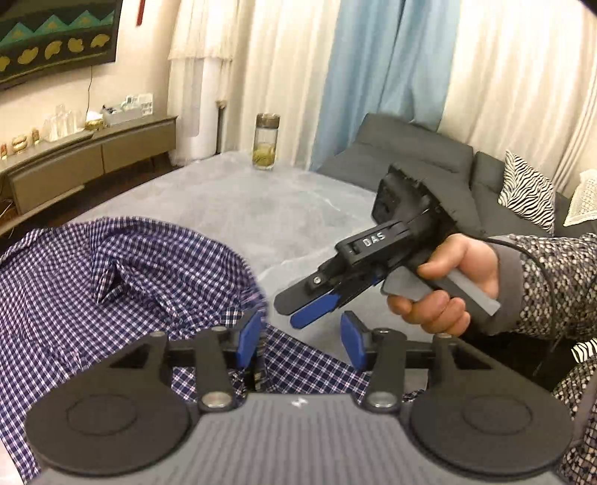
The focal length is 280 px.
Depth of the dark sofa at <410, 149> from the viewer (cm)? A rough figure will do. 142 centimetres
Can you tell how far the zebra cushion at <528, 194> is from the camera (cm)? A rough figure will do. 106 centimetres
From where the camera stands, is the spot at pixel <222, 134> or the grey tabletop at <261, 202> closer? the grey tabletop at <261, 202>
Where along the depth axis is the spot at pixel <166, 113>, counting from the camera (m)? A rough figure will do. 1.86 metres
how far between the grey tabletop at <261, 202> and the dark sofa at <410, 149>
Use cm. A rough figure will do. 120 centimetres
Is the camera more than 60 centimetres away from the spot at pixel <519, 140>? yes
